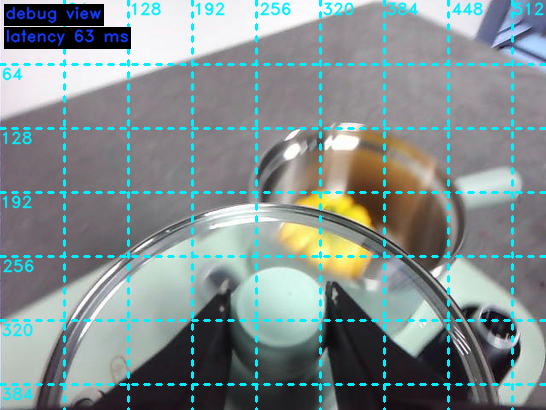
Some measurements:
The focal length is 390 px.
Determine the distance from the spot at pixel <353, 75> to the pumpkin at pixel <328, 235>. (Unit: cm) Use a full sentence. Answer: The distance from the spot at pixel <353, 75> to the pumpkin at pixel <328, 235> is 56.6 cm.
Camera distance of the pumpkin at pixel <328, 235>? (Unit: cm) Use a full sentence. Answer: From where the picture was taken, the pumpkin at pixel <328, 235> is about 19.2 cm away.
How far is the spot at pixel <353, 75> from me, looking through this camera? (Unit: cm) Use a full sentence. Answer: The spot at pixel <353, 75> lies at roughly 69.1 cm from the camera.
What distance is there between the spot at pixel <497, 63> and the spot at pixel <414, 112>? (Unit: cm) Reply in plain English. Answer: Straight-line distance, the spot at pixel <497, 63> to the spot at pixel <414, 112>: 27.8 cm.
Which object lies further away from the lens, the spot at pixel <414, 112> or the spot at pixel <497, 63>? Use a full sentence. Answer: Comparing the spot at pixel <414, 112> with the spot at pixel <497, 63>, the object at greater depth is the spot at pixel <497, 63>.
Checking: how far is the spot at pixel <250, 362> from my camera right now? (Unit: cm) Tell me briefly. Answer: The depth of the spot at pixel <250, 362> is 10.9 cm.
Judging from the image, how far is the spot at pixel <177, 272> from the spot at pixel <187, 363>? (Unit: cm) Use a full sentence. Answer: The 3D distance between the spot at pixel <177, 272> and the spot at pixel <187, 363> comes to 10.2 cm.
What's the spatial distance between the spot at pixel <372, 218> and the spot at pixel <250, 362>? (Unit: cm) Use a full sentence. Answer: Between the spot at pixel <372, 218> and the spot at pixel <250, 362>, the distance is 27.1 cm.
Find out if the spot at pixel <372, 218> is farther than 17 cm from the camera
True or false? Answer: True.
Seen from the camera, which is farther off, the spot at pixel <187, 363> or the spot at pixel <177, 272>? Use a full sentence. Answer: Of the pair the spot at pixel <187, 363> and the spot at pixel <177, 272>, the one farther out is the spot at pixel <177, 272>.
